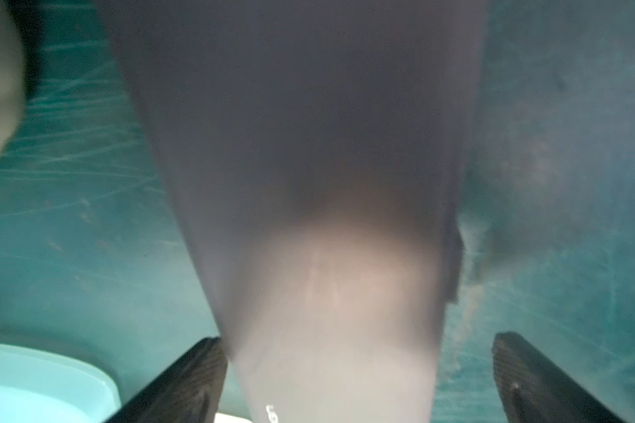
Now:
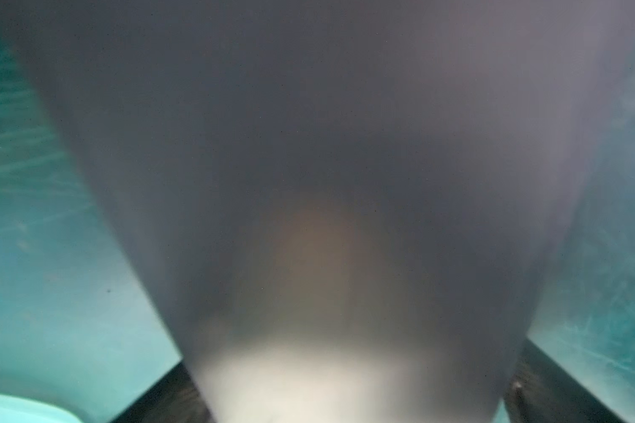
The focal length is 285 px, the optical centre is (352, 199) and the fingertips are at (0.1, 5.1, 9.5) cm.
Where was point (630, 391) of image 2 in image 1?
[575, 351]
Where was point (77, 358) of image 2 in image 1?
[113, 318]
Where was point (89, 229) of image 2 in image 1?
[137, 203]
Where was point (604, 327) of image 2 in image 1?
[542, 289]
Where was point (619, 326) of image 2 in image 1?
[554, 289]
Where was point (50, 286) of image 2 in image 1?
[101, 252]
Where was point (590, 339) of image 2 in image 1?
[533, 301]
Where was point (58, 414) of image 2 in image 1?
[92, 370]
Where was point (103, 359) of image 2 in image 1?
[134, 320]
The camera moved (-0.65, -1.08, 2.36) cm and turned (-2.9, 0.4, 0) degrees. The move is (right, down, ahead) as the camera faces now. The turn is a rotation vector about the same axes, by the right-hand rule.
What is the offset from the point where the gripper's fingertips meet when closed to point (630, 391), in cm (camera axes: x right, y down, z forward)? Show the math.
In image 1: (575, 351)
Lens distortion: small
With the camera's turn undone = (575, 351) rotated by (2.9, -0.4, 0) degrees = (566, 332)
Disparity in x = 566 − 630 = -64 px
Pixels from centre = 566 − 352 = 214 px
Depth = (focal length × move right − pixels from centre × move ahead) ÷ disparity = (285 × (-0.65) − 214 × 2.36) ÷ (-64) = (-185.25 − 505.04) ÷ (-64) = -690.29 ÷ (-64) = 10.8 cm
Right of the camera ≈ 10.6 cm
Down from the camera ≈ 6.9 cm
From the fingertips = (right, down, depth) − fingertips = (10.6, 6.9, 10.8) − (0.1, 5.1, 9.5) = (10.5, 1.8, 1.3) cm
Between the fingers? no
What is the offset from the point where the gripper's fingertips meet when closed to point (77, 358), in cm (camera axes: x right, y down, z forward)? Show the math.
In image 1: (113, 318)
Lens distortion: small
With the camera's turn undone = (113, 318) rotated by (2.9, -0.4, 0) degrees = (114, 302)
Disparity in y = 302 − 358 = -56 px
Pixels from centre = 302 − 199 = 103 px
Depth = (focal length × move down − pixels from centre × move ahead) ÷ disparity = (285 × (-1.08) − 103 × 2.36) ÷ (-56) = (-307.8 − 243.08) ÷ (-56) = -550.88 ÷ (-56) = 9.8 cm
Right of the camera ≈ -9.6 cm
Down from the camera ≈ 5.2 cm
From the fingertips = (right, down, depth) − fingertips = (-9.6, 5.2, 9.8) − (0.1, 5.1, 9.5) = (-9.7, 0.1, 0.3) cm
Between the fingers? no
